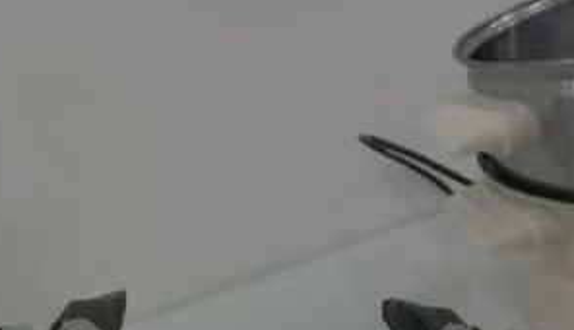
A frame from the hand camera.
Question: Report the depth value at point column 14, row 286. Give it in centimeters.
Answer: roughly 66.5 centimeters

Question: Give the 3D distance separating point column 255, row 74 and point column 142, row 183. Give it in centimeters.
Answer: roughly 16.5 centimeters

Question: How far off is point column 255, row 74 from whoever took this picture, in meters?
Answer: roughly 0.663 meters

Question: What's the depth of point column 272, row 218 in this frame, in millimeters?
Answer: roughly 712 millimeters

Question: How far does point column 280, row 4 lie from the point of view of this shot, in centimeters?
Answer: roughly 64.9 centimeters

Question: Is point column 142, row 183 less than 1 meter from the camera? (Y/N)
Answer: Y

